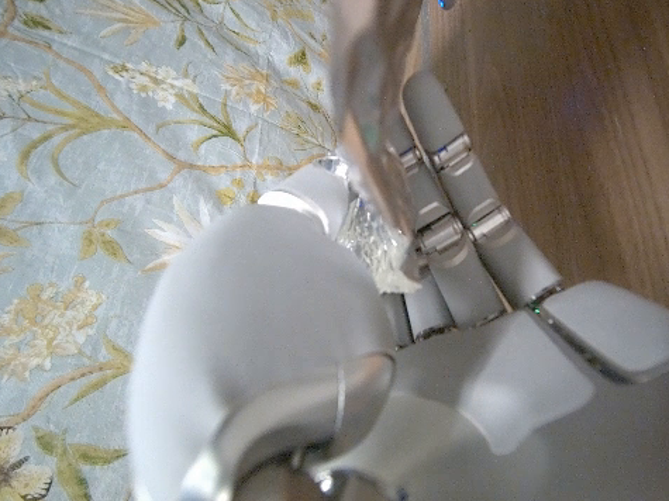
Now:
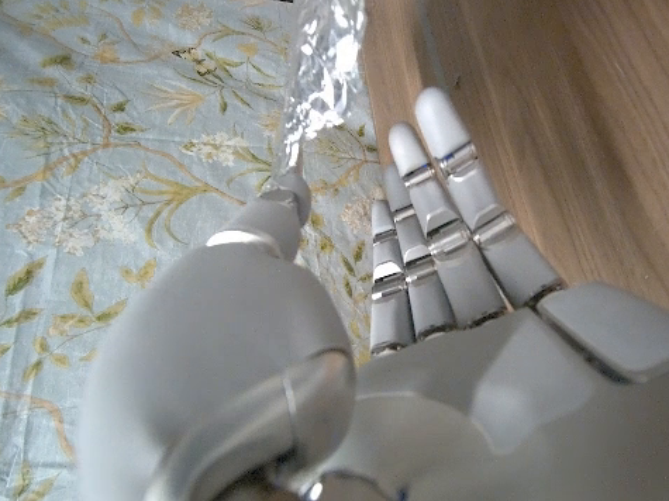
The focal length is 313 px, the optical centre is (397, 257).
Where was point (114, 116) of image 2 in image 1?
[27, 4]
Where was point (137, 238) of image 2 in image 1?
[3, 159]
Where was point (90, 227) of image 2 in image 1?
out of view
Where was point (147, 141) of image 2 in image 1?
[62, 46]
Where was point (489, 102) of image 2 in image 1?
[470, 124]
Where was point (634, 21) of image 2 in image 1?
[647, 74]
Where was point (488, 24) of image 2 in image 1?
[487, 38]
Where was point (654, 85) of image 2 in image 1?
[654, 156]
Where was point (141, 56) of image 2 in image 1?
out of view
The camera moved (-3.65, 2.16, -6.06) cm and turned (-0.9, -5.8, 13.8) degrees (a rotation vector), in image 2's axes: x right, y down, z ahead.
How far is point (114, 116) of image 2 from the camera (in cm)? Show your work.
Same point in image 1: (27, 4)
Lens distortion: small, but non-square pixels can throw off triangulation
Depth ~ 52.6 cm
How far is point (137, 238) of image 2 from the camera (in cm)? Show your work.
Same point in image 1: (3, 159)
Lens distortion: small, but non-square pixels can throw off triangulation
Depth ~ 44.7 cm
